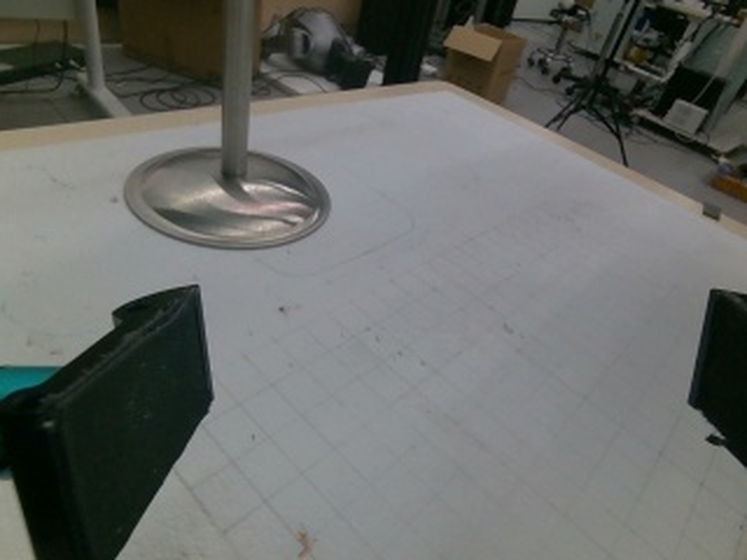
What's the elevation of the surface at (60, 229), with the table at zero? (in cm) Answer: Approximately 0.0 centimetres
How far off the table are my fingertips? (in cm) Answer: Approximately 13.7 centimetres
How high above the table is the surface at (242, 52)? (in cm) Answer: Approximately 10.7 centimetres
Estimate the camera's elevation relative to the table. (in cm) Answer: Approximately 20.4 centimetres
